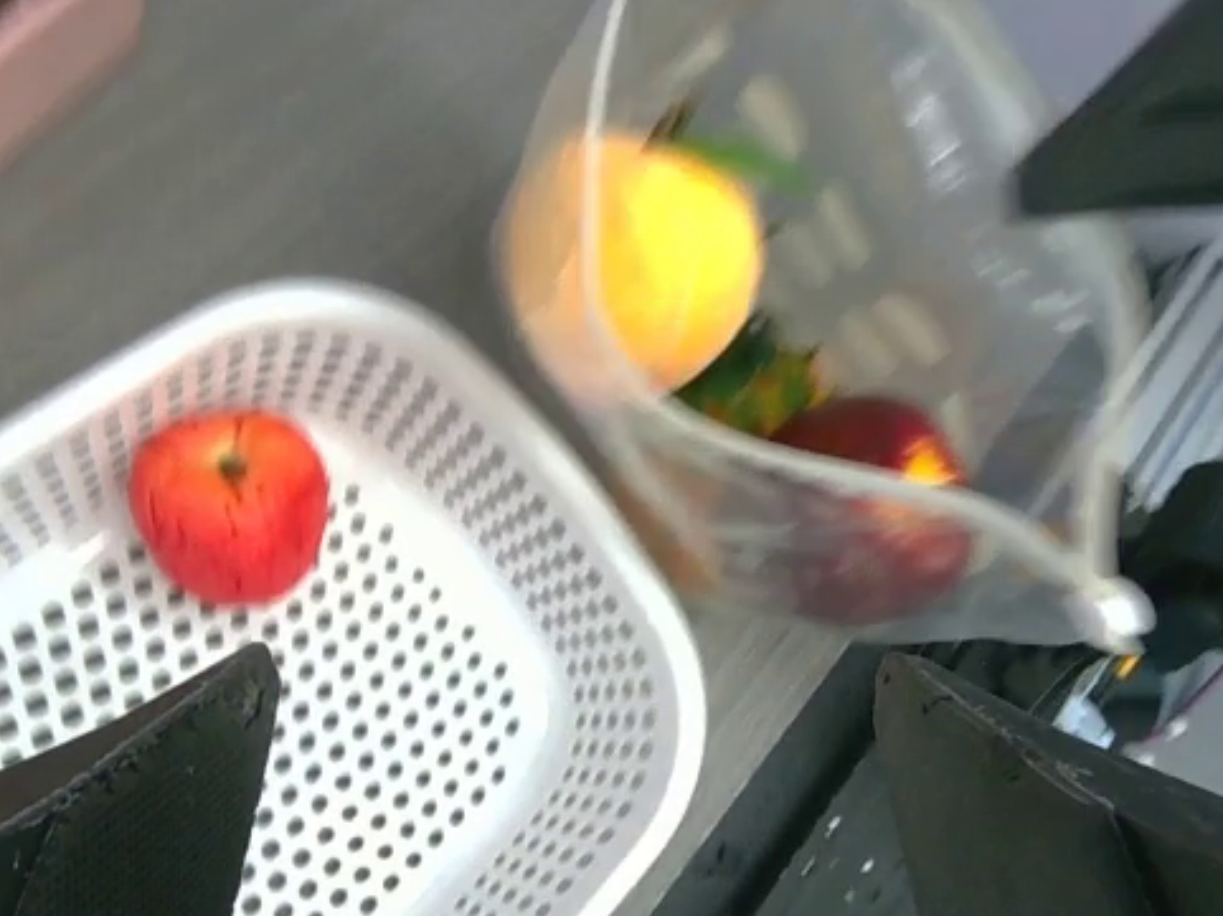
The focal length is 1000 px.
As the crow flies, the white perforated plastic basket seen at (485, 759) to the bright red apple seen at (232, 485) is 16 cm.
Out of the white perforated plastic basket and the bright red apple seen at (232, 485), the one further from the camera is the white perforated plastic basket.
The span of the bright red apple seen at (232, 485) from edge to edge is 6 cm.
